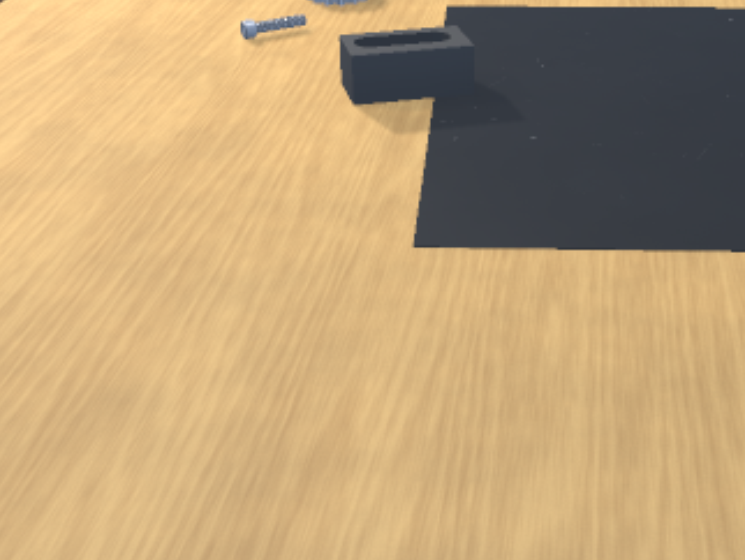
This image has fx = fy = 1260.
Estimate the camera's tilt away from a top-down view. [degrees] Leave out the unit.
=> 61
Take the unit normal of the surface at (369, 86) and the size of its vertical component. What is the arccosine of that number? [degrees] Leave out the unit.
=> 90
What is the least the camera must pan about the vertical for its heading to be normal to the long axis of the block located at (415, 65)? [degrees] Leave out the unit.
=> 11
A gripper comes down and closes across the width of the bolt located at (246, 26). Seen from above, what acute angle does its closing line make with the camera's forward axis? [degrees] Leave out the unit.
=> 28
